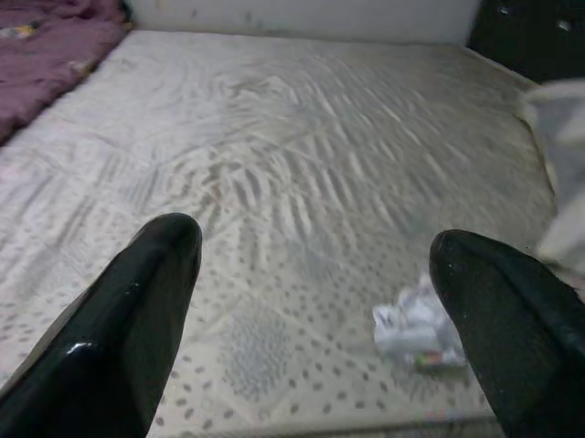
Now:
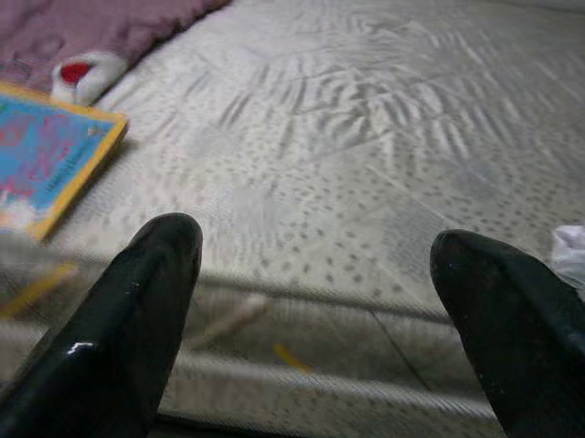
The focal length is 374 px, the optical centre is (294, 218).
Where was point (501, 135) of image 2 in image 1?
[344, 199]
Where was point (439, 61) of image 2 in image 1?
[294, 120]
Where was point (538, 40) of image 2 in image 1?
[387, 80]
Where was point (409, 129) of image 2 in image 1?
[257, 210]
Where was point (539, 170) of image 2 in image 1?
[375, 233]
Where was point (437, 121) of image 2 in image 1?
[285, 195]
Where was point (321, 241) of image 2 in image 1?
hidden
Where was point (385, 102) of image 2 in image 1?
[236, 182]
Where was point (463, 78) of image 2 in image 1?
[316, 137]
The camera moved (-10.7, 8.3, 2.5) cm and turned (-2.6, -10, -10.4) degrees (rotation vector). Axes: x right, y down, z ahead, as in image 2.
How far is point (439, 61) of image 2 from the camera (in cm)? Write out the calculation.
In image 1: (294, 120)
Lens distortion: small
With the camera's turn undone = (294, 120) rotated by (2.6, 10, 10.4) degrees = (380, 107)
Shift in x = 380 - 439 = -59 px
Pixels from centre = 380 - 294 = 86 px
Depth = (focal length * move right - pixels from centre * move ahead) / shift = (374 * (-10.7) - 86 * 2.5) / (-59) = (-4001.8 - 215) / (-59) = -4216.8 / (-59) = 71.5 cm
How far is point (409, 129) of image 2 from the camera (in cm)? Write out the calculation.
In image 1: (257, 210)
Lens distortion: small
With the camera's turn undone = (257, 210) rotated by (2.6, 10, 10.4) degrees = (326, 192)
Shift in x = 326 - 409 = -83 px
Pixels from centre = 326 - 294 = 32 px
Depth = (focal length * move right - pixels from centre * move ahead) / shift = (374 * (-10.7) - 32 * 2.5) / (-83) = (-4001.8 - 80) / (-83) = -4081.8 / (-83) = 49.2 cm
